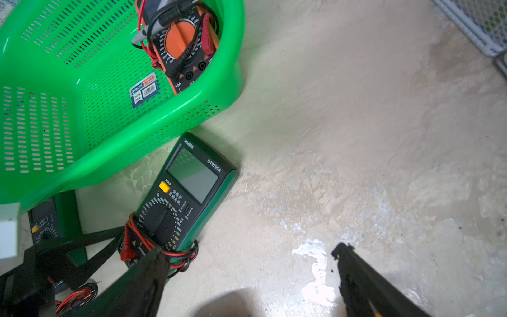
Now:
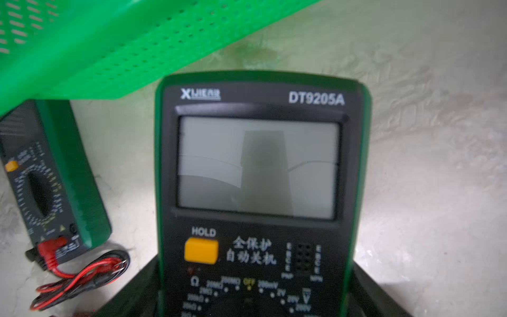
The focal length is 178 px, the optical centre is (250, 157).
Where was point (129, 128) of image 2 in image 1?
[103, 200]
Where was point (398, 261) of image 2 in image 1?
[238, 276]
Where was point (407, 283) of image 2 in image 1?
[244, 291]
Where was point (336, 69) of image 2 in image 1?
hidden
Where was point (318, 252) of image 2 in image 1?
moved
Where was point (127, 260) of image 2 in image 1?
[95, 289]
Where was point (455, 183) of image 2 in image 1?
[259, 224]
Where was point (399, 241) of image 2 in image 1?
[237, 263]
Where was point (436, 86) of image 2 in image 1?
[244, 170]
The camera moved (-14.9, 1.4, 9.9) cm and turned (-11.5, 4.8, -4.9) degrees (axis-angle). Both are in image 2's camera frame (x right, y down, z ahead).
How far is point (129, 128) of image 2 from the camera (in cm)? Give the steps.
In image 1: (103, 200)
Lens distortion: small
With the camera's turn undone = (103, 200) rotated by (11.5, -4.8, 4.9) degrees = (78, 151)
Shift in x = 78 - 129 = -51 px
Pixels from centre = 78 - 250 = -172 px
Depth = (focal length * move right - pixels from centre * move ahead) / shift = (178 * (-14.9) - (-172) * 9.9) / (-51) = (-2652.2 - (-1702.8)) / (-51) = -949.4 / (-51) = 18.6 cm
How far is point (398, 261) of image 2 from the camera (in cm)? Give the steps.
In image 1: (238, 276)
Lens distortion: small, but non-square pixels can throw off triangulation
Depth: about 12.9 cm
